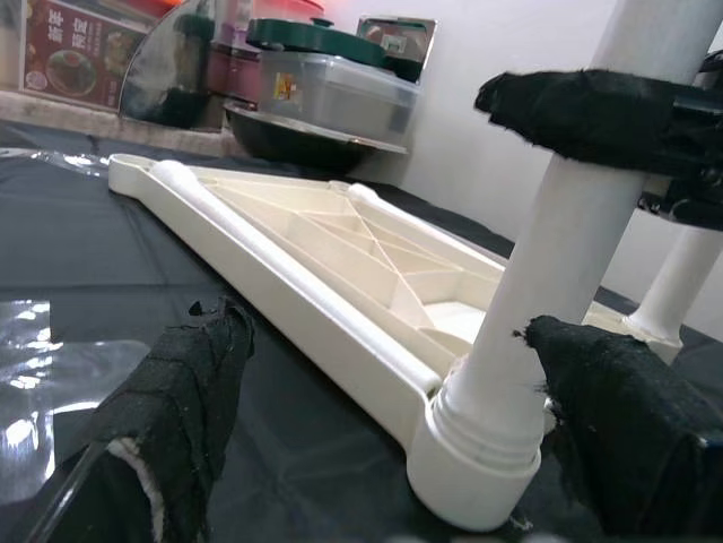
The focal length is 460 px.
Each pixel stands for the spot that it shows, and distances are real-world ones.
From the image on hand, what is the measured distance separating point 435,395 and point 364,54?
0.845m

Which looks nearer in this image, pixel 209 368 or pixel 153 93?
pixel 209 368

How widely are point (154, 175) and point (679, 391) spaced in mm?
496

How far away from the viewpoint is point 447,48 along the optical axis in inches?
37.39

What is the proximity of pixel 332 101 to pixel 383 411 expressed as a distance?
2.459 feet

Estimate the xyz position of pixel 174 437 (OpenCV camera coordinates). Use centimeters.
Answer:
(-2.7, 2.5, 6.6)

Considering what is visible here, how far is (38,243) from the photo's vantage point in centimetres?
34.6

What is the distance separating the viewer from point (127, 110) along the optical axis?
3.227 feet

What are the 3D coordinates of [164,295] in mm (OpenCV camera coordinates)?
(-143, 21, 326)

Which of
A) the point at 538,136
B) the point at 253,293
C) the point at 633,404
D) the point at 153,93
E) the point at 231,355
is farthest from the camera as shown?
the point at 153,93

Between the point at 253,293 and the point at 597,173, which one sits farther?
the point at 253,293

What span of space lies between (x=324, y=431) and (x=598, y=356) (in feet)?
0.606

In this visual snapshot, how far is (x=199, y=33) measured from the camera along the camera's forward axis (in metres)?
1.055

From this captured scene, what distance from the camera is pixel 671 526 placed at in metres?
0.062

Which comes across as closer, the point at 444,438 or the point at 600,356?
the point at 600,356

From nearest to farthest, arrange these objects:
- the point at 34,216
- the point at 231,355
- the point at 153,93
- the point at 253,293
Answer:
the point at 231,355
the point at 253,293
the point at 34,216
the point at 153,93

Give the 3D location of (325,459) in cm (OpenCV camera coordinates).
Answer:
(-1.9, 9.4, 22.1)

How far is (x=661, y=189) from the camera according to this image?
0.162 meters

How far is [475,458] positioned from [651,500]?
139mm

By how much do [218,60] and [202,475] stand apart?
4.014ft

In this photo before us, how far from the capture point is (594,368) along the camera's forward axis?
0.081 metres

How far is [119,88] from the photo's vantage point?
0.971 metres

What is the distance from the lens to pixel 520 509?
0.220 meters
